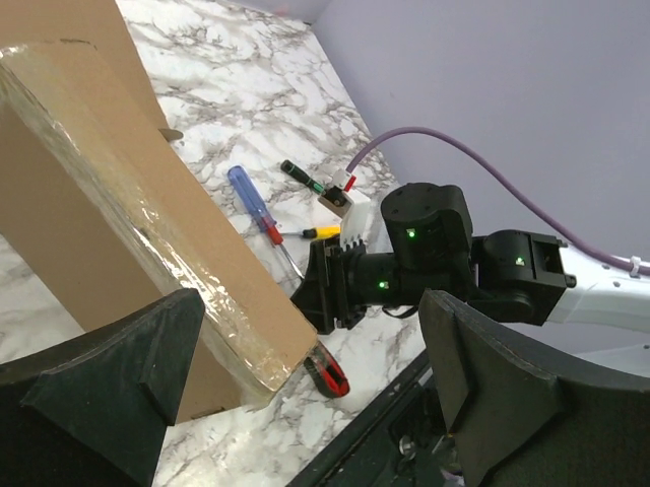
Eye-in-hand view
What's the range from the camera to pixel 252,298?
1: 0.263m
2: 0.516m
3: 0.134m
1
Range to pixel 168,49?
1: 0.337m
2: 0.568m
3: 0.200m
2
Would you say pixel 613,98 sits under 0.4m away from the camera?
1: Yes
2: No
2
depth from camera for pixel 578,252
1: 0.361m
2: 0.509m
1
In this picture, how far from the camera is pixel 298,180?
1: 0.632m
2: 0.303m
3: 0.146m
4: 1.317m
1
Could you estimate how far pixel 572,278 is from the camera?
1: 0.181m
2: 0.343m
2
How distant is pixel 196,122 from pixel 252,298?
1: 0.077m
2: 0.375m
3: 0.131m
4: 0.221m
2
